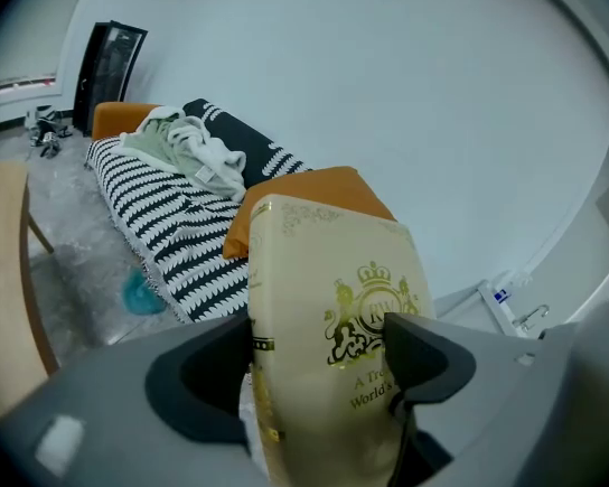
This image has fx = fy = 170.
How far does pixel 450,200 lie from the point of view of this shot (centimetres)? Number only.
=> 57.4
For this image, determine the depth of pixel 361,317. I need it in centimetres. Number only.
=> 10.8
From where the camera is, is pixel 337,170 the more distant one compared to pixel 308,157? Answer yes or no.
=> no
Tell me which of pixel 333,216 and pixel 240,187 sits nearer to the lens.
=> pixel 333,216
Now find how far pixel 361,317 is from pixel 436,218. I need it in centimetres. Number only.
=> 77.7
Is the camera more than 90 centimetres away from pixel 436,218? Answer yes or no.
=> no
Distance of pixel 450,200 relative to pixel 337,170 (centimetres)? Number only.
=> 52.3
